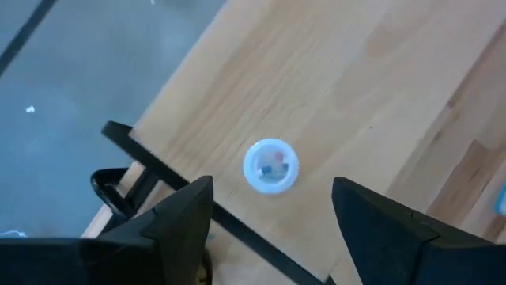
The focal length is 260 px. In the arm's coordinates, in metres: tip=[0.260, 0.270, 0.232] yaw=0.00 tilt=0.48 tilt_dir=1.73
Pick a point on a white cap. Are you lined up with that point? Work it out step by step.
White cap: pixel (271, 159)
Spot straight below the gripper: (278, 184)
Gap right in the image: about -0.005 m
Gap up in the image: about 0.019 m
Image right, in the arm's axes = (cos(yaw), sin(yaw)) = (cos(0.00), sin(0.00)) = (1.000, 0.000)
Image up, in the arm's axes = (-sin(yaw), cos(yaw)) = (0.000, 1.000)
Move = gap right * image right + gap up * image up = -0.005 * (1.000, 0.000) + 0.019 * (0.000, 1.000) = (-0.005, 0.019) m
Goal = tip + move = (0.260, 0.270) + (-0.005, 0.019) = (0.255, 0.289) m
Length of the move = sqrt((-0.005)^2 + 0.019^2) = 0.01965 m
Lined up (within 0.02 m)? 0.01965 < 0.02, so yes
